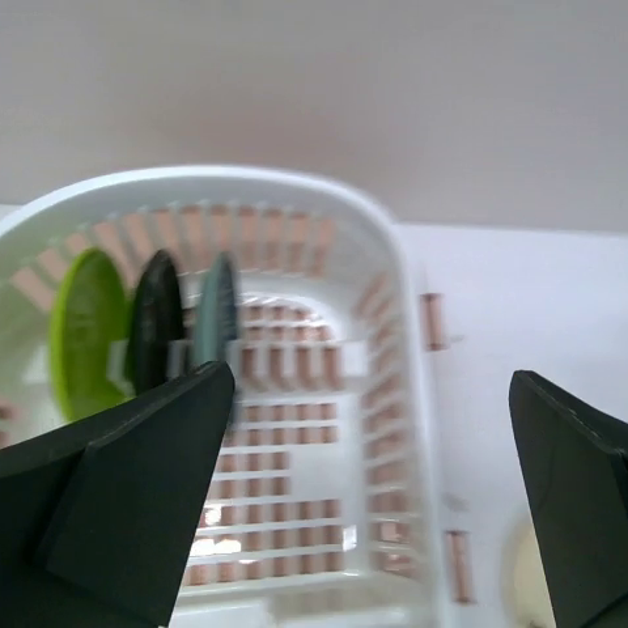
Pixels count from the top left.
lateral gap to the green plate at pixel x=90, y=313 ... 0.215m left
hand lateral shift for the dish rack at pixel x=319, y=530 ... 0.055m left
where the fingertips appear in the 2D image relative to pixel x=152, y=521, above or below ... above
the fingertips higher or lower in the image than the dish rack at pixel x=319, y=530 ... higher
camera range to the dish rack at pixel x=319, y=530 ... 0.450m
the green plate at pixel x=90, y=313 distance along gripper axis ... 0.159m
